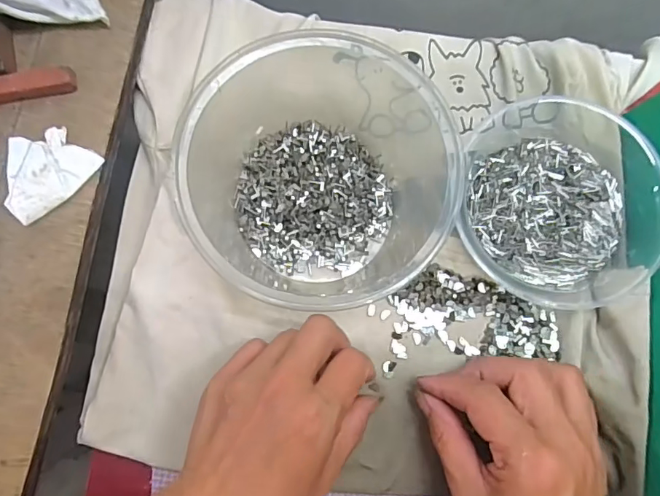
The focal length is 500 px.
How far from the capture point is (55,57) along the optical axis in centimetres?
28.9

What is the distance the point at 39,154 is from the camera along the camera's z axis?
0.272 metres

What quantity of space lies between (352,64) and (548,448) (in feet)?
0.843

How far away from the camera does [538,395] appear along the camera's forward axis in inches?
9.77

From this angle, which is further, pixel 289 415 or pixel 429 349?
pixel 429 349

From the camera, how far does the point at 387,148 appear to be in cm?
32.9

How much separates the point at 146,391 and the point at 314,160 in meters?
0.172

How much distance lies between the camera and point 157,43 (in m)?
0.321

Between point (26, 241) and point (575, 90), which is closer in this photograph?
point (26, 241)

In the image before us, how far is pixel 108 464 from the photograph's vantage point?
0.287m

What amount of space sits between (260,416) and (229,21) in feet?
0.827

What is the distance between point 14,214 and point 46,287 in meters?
0.042

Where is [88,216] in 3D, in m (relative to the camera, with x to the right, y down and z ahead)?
(-0.136, -0.018, 0.279)

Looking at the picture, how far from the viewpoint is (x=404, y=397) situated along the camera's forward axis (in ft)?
0.981

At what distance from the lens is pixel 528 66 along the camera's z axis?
34.4 centimetres

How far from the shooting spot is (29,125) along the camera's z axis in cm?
28.1

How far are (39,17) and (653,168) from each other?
35.8 centimetres

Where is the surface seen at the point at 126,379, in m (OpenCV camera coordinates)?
(-0.120, 0.078, 0.292)

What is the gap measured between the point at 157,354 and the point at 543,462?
0.211 m

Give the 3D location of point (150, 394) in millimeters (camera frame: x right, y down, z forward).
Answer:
(-106, 86, 291)

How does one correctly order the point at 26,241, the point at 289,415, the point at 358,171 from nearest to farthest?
the point at 289,415 < the point at 26,241 < the point at 358,171

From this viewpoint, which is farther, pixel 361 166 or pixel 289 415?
pixel 361 166

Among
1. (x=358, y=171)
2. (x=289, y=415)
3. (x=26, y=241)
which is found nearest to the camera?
(x=289, y=415)
